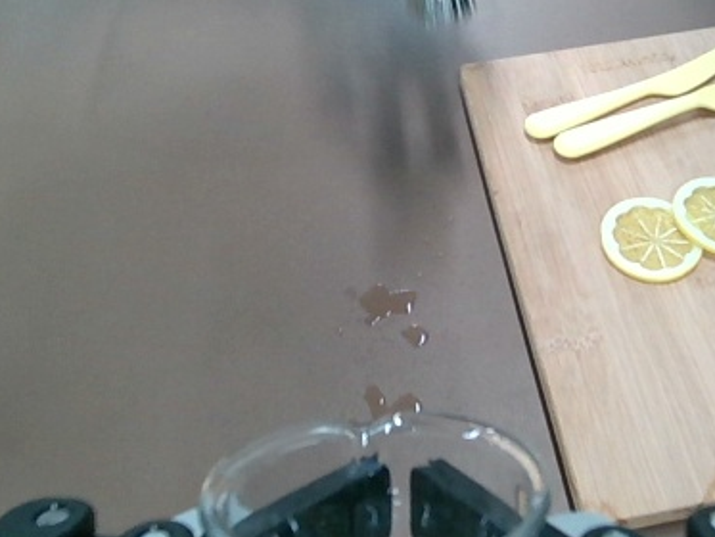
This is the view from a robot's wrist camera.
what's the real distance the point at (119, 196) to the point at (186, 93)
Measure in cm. About 10.6 centimeters.
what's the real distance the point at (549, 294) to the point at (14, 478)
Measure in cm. About 29.1 centimeters.
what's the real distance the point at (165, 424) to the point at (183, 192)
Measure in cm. About 16.7 centimeters.
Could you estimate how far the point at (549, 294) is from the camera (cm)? About 39.6 centimeters.
